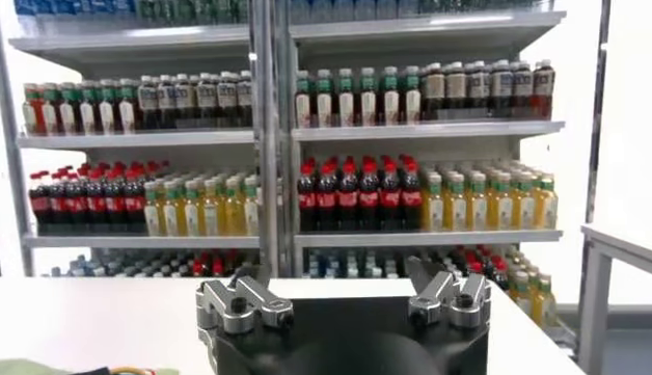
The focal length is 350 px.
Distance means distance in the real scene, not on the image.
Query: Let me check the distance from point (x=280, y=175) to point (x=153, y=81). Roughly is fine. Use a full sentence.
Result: The direct distance between point (x=280, y=175) and point (x=153, y=81) works out to 59 centimetres.
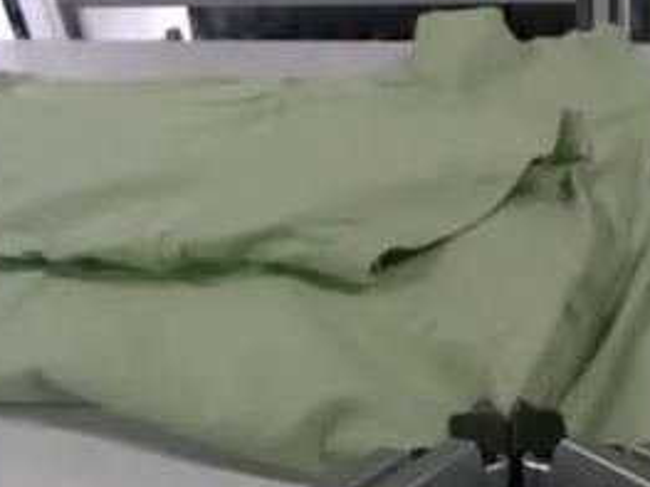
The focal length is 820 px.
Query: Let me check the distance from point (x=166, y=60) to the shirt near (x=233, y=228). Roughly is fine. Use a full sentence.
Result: The direct distance between point (x=166, y=60) and the shirt near (x=233, y=228) works out to 36 centimetres.
